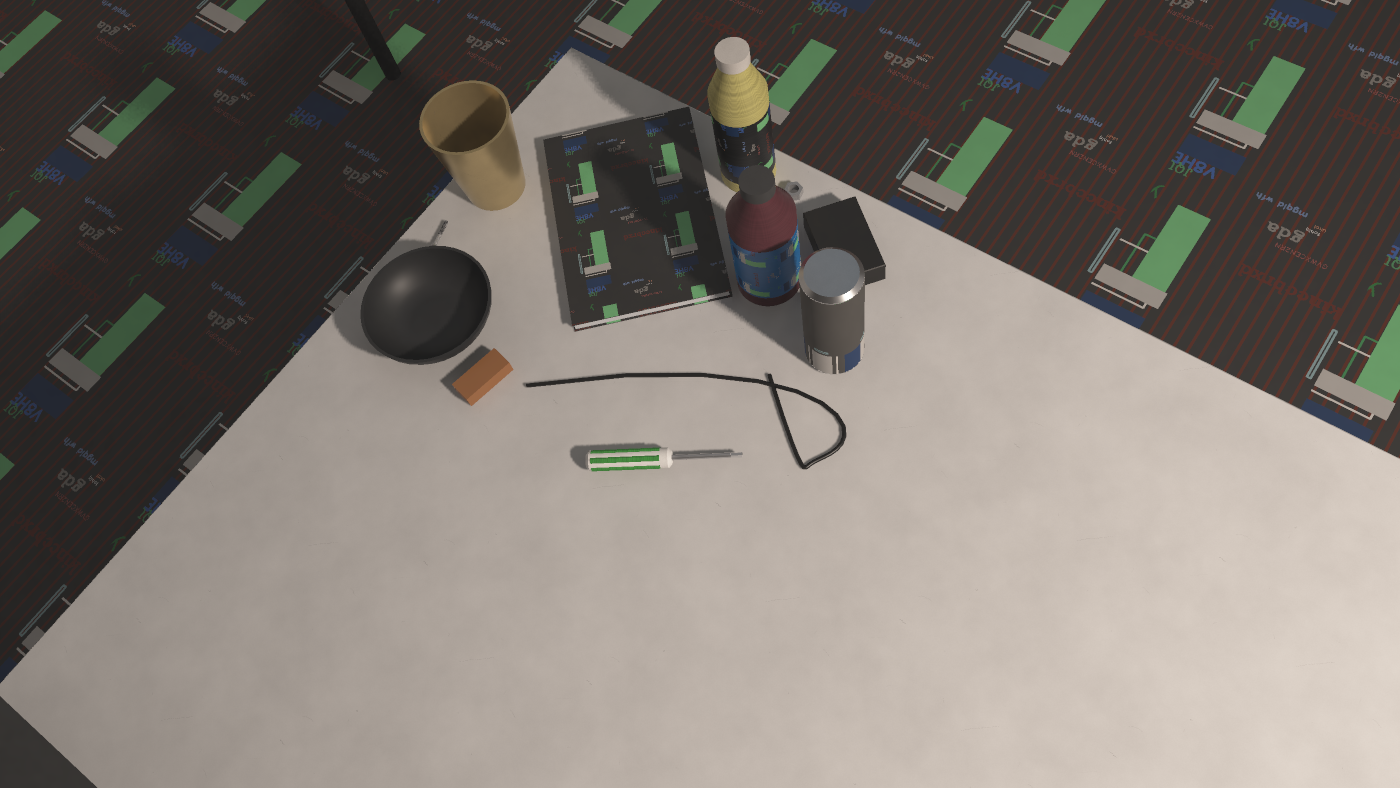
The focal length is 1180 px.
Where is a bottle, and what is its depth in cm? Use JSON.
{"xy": [740, 112], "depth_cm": 104.0}
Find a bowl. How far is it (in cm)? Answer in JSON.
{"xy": [426, 305], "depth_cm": 113.3}
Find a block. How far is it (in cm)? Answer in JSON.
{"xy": [482, 376], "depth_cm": 107.9}
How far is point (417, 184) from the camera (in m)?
1.965
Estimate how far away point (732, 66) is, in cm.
100.2
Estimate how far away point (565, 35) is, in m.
2.068
